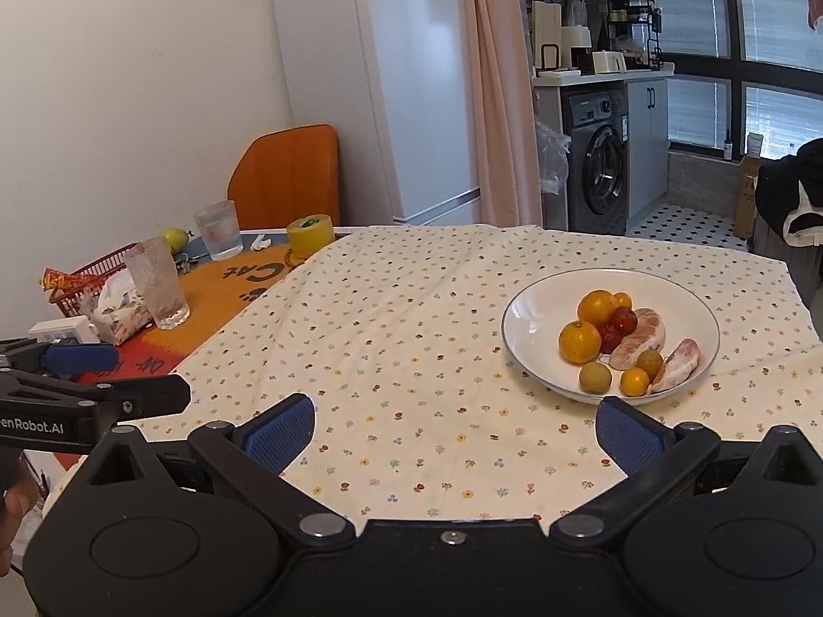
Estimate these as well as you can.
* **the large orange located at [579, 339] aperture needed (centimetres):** 4
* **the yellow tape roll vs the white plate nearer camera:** white plate
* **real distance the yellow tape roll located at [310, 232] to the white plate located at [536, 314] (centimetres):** 43
